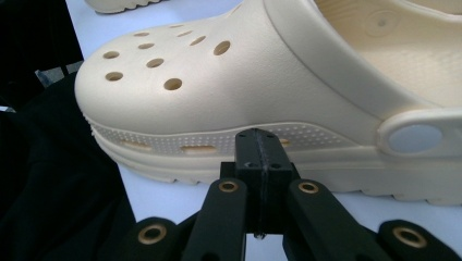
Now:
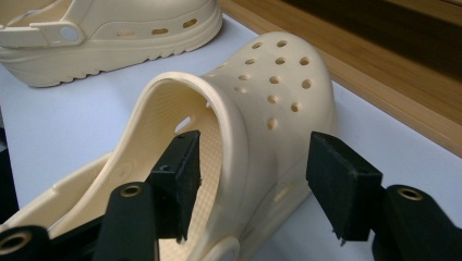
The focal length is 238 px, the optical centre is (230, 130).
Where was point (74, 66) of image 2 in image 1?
out of view
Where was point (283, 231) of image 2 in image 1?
hidden
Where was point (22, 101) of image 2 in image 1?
[91, 25]
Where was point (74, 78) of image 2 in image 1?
[137, 5]
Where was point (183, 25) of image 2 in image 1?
out of view
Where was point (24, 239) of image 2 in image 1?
on the gripper
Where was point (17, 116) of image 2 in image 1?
[89, 36]
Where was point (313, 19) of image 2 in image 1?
out of view
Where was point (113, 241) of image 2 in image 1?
on the gripper
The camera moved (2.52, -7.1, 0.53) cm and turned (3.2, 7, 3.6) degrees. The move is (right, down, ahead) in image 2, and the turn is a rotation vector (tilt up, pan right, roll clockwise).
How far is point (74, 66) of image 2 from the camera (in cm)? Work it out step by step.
In image 1: out of view, so can't triangulate
Estimated depth ≈ 27.2 cm
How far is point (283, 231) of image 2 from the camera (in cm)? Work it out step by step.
In image 1: hidden, so can't triangulate
Estimated depth ≈ 16.0 cm
